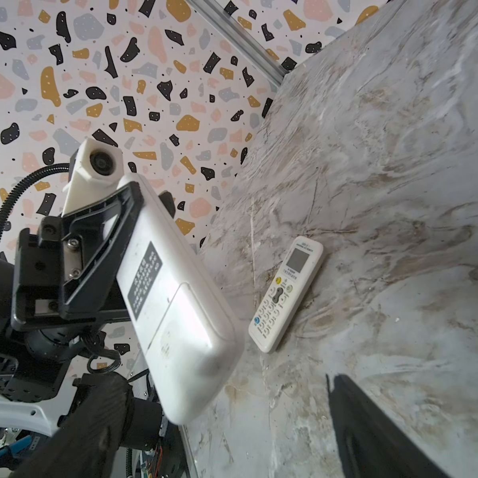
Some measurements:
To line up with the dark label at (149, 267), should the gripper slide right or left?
left

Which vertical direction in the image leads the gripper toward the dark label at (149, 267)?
up

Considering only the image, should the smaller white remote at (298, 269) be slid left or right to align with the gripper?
left

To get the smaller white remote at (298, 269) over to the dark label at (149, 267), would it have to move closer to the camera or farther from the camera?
closer

